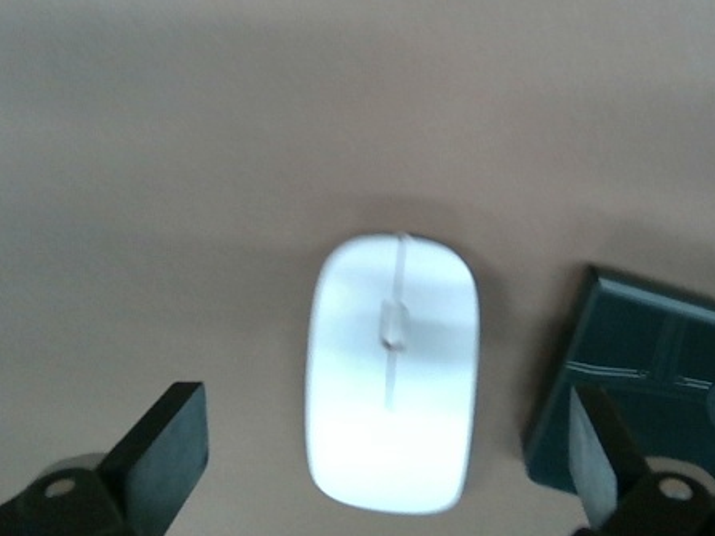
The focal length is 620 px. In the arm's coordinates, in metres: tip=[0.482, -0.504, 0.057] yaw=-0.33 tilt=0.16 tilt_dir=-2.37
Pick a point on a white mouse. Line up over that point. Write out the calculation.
White mouse: pixel (392, 368)
Going straight down, the gripper lands at: (404, 344)
Error right in the picture ~ -0.004 m
Error up in the picture ~ -0.008 m
Picture right, in the arm's axes = (cos(yaw), sin(yaw)) = (cos(-0.33), sin(-0.33)) = (0.946, -0.324)
Picture up, in the arm's axes = (-sin(yaw), cos(yaw)) = (0.324, 0.946)
Move = error right * picture right + error up * picture up = -0.004 * (0.946, -0.324) + (-0.008) * (0.324, 0.946) = (-0.006, -0.006) m
Goal = tip + move = (0.482, -0.504) + (-0.006, -0.006) = (0.476, -0.510) m
Distance to move = sqrt((-0.006)**2 + (-0.006)**2) = 0.008 m
Lined up already (within 0.02 m)? 0.008 < 0.02, so yes
